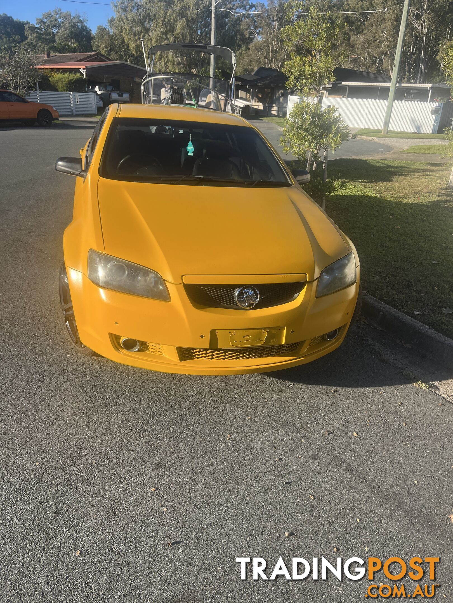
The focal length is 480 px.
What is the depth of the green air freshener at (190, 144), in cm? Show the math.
Endpoints: (190, 132), (190, 155)
Actual size ≈ 20.8 cm
Apparent size = 155 - 132 = 23 px
Depth = focal length × actual size / apparent size = 480 × 20.8 / 23 = 434.1 cm
